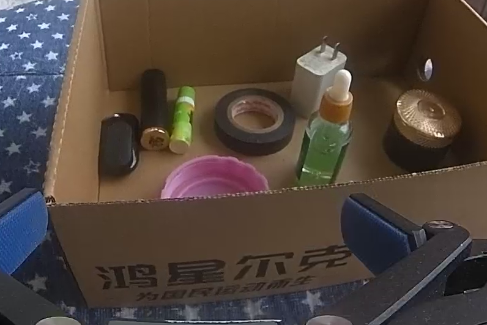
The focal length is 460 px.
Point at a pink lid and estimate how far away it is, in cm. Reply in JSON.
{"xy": [215, 180], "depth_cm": 32.6}
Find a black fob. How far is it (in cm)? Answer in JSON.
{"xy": [120, 143], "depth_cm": 34.7}
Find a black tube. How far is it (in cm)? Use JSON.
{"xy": [153, 109], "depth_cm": 37.3}
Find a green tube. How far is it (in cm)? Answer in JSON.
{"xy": [182, 119], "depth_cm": 36.4}
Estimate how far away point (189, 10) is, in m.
0.374
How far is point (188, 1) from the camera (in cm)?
36.8
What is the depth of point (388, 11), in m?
0.388
